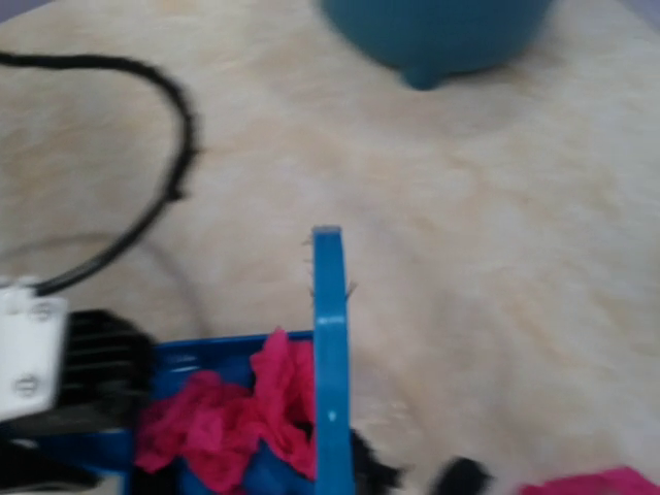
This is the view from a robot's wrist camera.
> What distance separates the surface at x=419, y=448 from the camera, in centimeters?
26.3
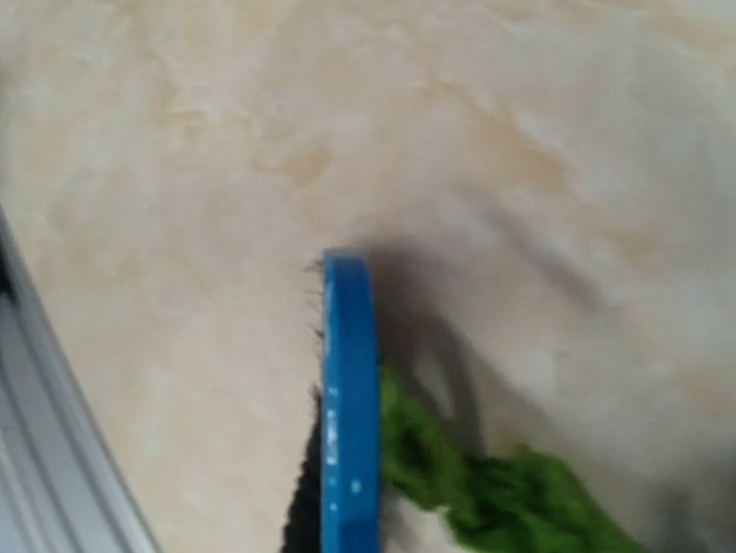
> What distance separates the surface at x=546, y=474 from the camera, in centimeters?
15.0
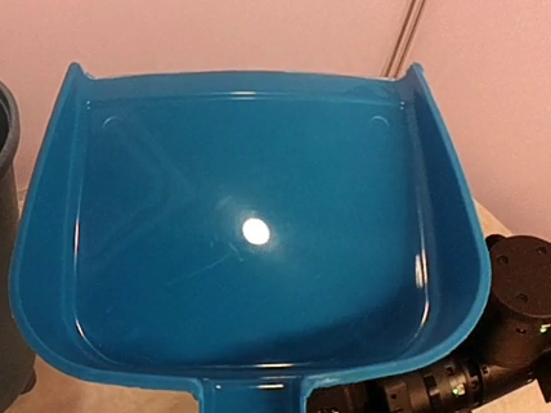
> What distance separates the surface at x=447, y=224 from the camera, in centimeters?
12.0
